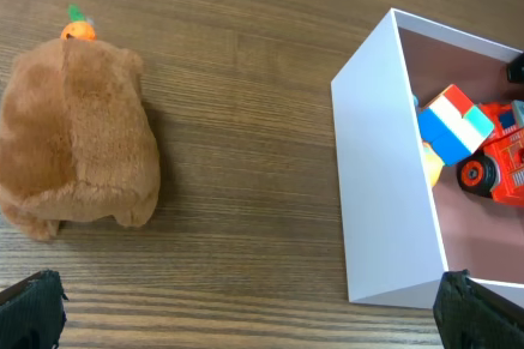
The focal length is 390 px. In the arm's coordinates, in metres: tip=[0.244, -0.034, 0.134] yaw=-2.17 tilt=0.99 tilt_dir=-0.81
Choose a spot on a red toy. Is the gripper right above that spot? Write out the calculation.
Red toy: pixel (521, 170)
Where the gripper would land: (166, 332)
Gap right in the picture ≈ 0.246 m
Gap up in the picture ≈ 0.115 m
Picture right, in the arm's axes = (cos(yaw), sin(yaw)) = (cos(-2.17), sin(-2.17)) = (-0.564, -0.826)
Picture up, in the arm's axes = (-sin(yaw), cos(yaw)) = (0.826, -0.564)
Move = gap right · picture right + gap up · picture up = 0.246 · (-0.564, -0.826) + 0.115 · (0.826, -0.564) = (-0.044, -0.268) m
Goal = tip + move = (0.244, -0.034) + (-0.044, -0.268) = (0.200, -0.302) m
Distance to move = √((-0.044)² + (-0.268)²) = 0.272 m
Lined up (within 0.02 m)? 0.272 ≥ 0.02, so no
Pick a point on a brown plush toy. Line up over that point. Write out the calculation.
Brown plush toy: pixel (76, 158)
Where the gripper would land: (166, 332)
Gap right in the picture ≈ -0.057 m
Gap up in the picture ≈ 0.064 m
Picture right, in the arm's axes = (cos(yaw), sin(yaw)) = (cos(-2.17), sin(-2.17)) = (-0.564, -0.826)
Picture up, in the arm's axes = (-sin(yaw), cos(yaw)) = (0.826, -0.564)
Move = gap right · picture right + gap up · picture up = -0.057 · (-0.564, -0.826) + 0.064 · (0.826, -0.564) = (0.085, 0.011) m
Goal = tip + move = (0.244, -0.034) + (0.085, 0.011) = (0.329, -0.023) m
Distance to move = √(0.085² + 0.011²) = 0.086 m
Lined up to begin with (within 0.02 m)? 0.086 ≥ 0.02, so no
